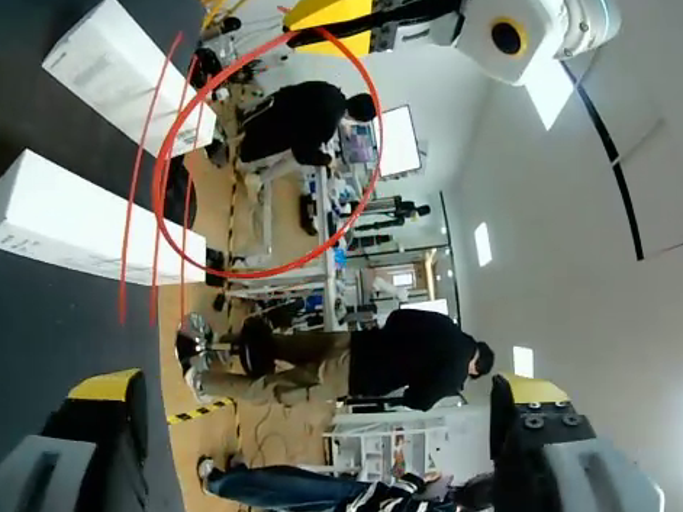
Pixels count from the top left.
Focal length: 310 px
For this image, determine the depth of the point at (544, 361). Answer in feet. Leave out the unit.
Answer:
8.1
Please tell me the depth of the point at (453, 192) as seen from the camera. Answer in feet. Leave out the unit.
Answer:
18.6
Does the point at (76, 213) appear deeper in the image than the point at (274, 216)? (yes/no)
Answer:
no
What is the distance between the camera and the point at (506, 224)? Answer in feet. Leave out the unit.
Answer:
11.2
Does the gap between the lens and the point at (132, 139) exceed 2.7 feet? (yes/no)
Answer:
no
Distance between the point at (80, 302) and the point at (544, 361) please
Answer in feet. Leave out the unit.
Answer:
11.2
